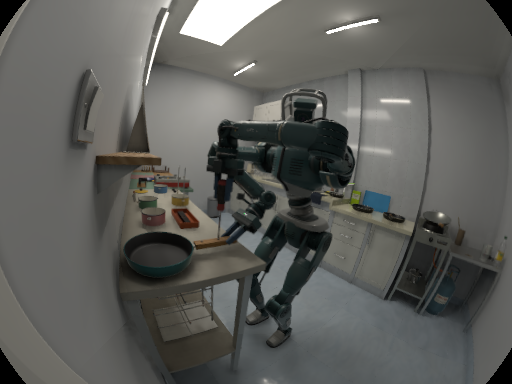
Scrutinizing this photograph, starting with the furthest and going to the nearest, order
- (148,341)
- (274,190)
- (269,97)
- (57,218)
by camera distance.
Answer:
(269,97) → (274,190) → (148,341) → (57,218)

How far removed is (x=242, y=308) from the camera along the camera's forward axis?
0.56 metres

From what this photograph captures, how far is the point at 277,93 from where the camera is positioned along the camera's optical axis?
3.28 m

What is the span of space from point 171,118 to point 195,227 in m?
2.62

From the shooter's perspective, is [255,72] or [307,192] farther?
[255,72]

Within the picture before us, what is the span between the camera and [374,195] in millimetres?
1894

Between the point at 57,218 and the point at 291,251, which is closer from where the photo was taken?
the point at 57,218

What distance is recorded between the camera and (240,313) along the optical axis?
565 millimetres

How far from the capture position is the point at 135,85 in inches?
29.85

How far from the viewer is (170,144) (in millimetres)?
2754

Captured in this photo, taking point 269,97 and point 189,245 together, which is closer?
point 189,245

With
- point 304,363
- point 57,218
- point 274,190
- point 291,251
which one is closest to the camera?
point 57,218

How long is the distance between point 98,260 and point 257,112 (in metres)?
3.51

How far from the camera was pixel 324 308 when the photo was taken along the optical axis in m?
1.28

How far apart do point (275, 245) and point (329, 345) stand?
2.921ft

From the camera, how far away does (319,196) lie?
1.96m

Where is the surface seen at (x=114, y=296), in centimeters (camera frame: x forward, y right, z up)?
(27.1, -32.1, -23.7)

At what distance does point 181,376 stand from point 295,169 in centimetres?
125.8

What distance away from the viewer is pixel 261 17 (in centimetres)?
124.9

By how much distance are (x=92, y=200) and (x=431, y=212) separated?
2408mm

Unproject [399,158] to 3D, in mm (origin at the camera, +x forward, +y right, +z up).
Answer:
(1626, 1682, 393)

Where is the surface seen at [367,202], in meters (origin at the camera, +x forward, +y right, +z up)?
(1.953, 1.388, -0.131)

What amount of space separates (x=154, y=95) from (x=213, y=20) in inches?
64.56
